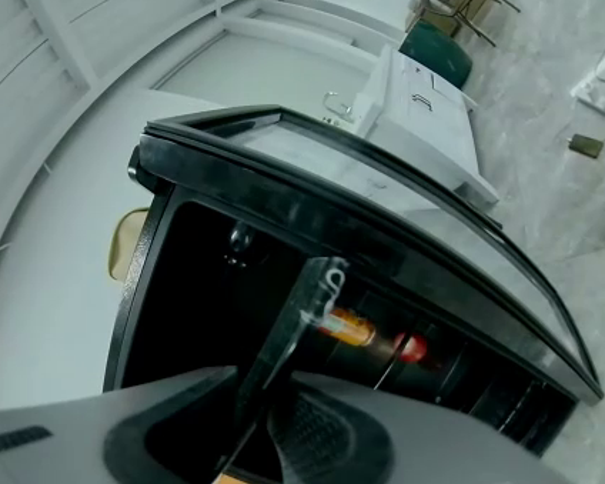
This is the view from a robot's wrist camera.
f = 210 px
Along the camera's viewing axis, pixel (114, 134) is 41.8 in out.
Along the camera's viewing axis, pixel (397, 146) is 39.1 in out.
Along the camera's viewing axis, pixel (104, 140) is 40.6 in out.
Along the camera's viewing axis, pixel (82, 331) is 26.1 in out.
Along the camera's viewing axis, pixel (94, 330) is 27.0 in out.
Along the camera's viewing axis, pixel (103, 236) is 33.1 in out.
